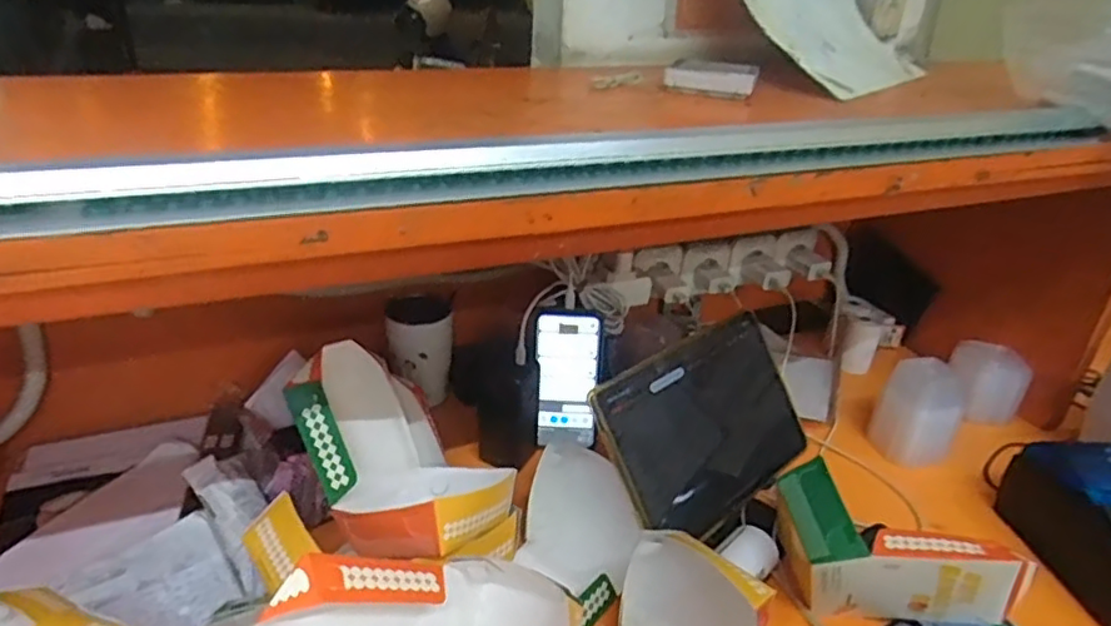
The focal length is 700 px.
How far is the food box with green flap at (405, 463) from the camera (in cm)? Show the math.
Endpoints: (288, 382), (478, 536)
True size: about 21.2 cm
Size in the image = sqrt((478 - 288)^2 + (536 - 382)^2) = 245 px
Distance = focal length * true size / size in the image = 700 * 21.2 / 245 = 60.6 cm
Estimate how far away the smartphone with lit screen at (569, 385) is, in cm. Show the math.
Endpoints: (572, 308), (568, 440)
True size: about 15.2 cm
Size in the image = sqrt((572 - 568)^2 + (440 - 308)^2) = 132 px
Distance = focal length * true size / size in the image = 700 * 15.2 / 132 = 80.6 cm
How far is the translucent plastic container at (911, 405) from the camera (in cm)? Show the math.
Endpoints: (916, 357), (916, 467)
True size: about 12.9 cm
Size in the image = 467 - 357 = 110 px
Distance = focal length * true size / size in the image = 700 * 12.9 / 110 = 82.1 cm
